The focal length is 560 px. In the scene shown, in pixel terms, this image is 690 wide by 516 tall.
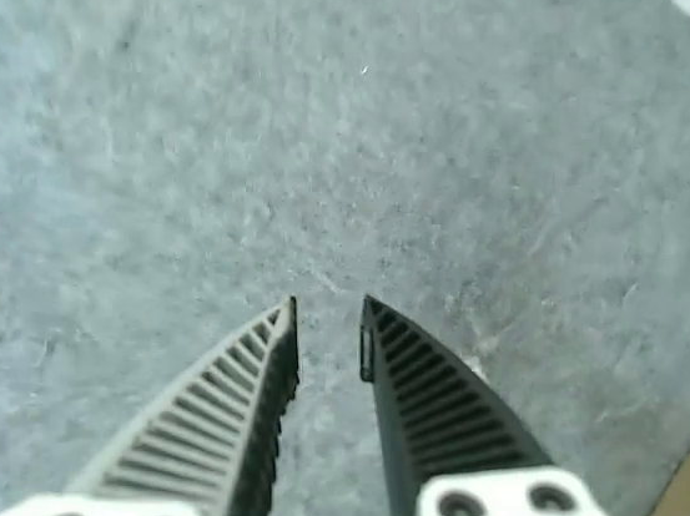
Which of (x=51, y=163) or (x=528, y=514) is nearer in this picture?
(x=528, y=514)

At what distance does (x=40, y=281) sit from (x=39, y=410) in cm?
5.3

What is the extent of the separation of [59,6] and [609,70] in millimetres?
269

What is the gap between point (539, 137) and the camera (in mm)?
283

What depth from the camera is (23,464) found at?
0.758 feet

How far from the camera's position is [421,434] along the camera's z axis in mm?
94

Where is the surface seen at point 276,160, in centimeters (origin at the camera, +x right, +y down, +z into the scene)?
(-3.2, -4.5, 26.2)

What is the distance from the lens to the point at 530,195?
27.9 cm

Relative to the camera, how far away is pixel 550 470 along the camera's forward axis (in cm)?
7.9

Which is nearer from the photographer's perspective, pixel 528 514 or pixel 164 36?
pixel 528 514

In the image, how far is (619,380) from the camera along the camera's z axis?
0.278 metres

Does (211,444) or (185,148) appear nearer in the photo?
(211,444)

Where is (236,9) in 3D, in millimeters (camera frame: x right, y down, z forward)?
(-51, -117, 267)

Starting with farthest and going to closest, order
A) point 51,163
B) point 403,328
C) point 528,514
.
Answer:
point 51,163 → point 403,328 → point 528,514

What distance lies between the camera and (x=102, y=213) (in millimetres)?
246

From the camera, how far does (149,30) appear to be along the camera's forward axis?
25.8 centimetres

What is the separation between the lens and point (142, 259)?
0.246 m

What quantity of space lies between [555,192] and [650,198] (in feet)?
0.176

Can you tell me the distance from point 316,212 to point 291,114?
0.158 feet

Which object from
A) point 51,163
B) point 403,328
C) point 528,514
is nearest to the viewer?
point 528,514

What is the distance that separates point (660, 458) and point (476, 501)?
0.842 feet

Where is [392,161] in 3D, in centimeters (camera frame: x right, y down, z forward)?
(2.3, -4.7, 27.2)

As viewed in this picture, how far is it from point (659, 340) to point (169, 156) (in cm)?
25.6
